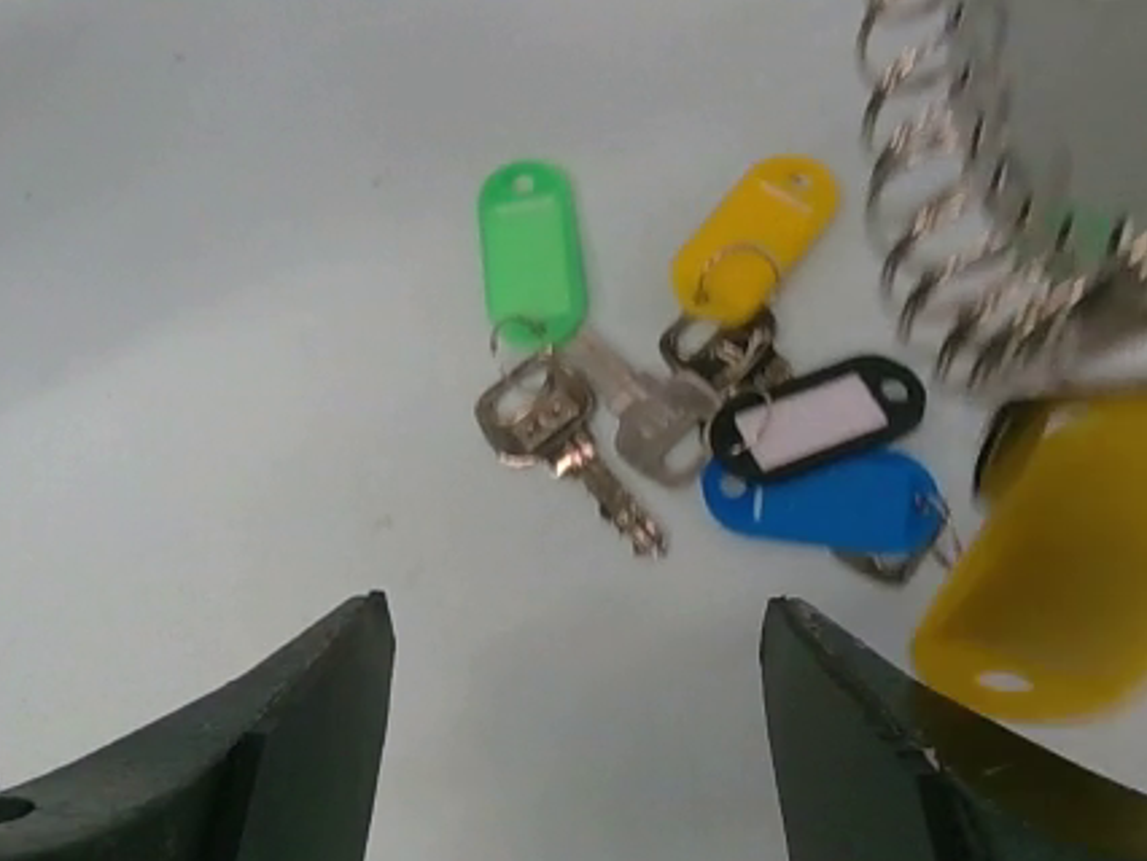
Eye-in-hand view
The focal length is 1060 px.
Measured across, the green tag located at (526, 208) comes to 23 millimeters.
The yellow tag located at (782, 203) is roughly 21 millimeters across.
